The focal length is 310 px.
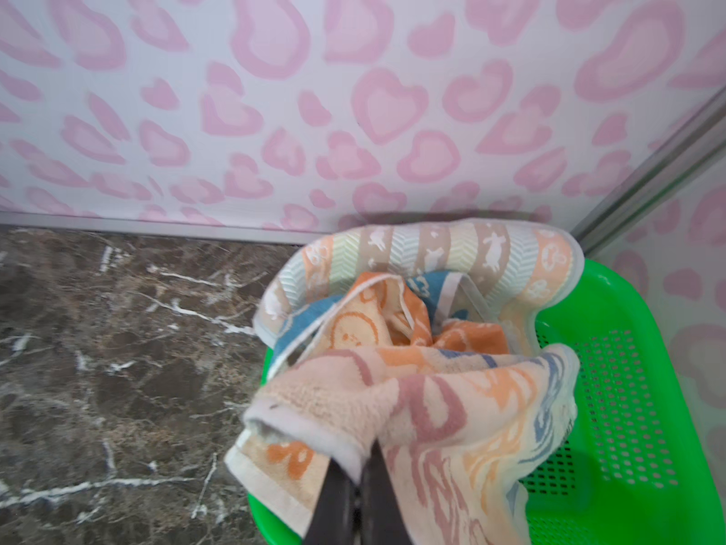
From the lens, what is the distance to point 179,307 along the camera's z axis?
394mm

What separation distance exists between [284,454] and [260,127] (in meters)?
0.30

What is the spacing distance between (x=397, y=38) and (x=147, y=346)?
1.360ft

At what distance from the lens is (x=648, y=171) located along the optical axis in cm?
33.7

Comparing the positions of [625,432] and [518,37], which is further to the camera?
[625,432]

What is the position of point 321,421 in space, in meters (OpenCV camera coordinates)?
(-0.011, 0.038, 0.083)

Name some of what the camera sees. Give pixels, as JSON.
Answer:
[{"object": "pale lettered towel", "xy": [439, 416]}]

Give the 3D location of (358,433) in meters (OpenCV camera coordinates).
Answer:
(-0.001, 0.041, 0.084)

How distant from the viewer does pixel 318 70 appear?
0.27 metres

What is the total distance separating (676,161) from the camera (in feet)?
1.02

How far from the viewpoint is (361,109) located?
30.3 cm

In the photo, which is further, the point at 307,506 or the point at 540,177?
the point at 540,177

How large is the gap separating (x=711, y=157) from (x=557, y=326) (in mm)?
205

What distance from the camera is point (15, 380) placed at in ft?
1.14

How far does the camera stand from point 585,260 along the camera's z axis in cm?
33.4

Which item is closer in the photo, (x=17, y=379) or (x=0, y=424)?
(x=0, y=424)

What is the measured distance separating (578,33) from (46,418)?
0.62m

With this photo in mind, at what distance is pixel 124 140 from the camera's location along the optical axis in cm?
34.5
